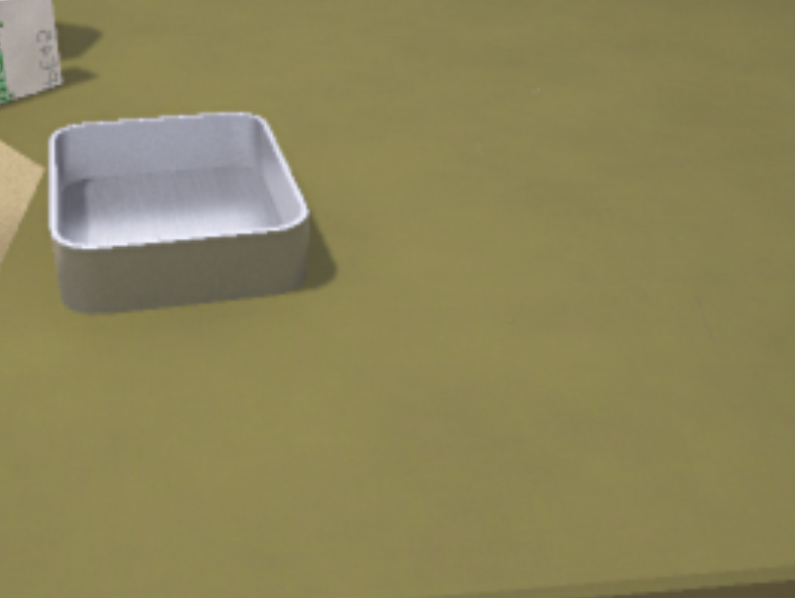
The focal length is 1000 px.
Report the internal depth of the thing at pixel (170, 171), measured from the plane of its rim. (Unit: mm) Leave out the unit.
20
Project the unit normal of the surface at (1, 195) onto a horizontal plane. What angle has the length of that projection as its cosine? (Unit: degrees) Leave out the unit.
52
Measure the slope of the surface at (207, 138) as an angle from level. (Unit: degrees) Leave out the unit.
90
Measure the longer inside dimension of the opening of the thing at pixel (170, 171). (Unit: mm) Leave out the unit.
84
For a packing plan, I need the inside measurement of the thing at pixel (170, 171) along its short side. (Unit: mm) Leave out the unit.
70
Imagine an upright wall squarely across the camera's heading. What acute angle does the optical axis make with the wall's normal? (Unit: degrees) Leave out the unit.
33
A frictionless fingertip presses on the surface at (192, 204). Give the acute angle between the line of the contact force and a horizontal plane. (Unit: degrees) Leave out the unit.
90
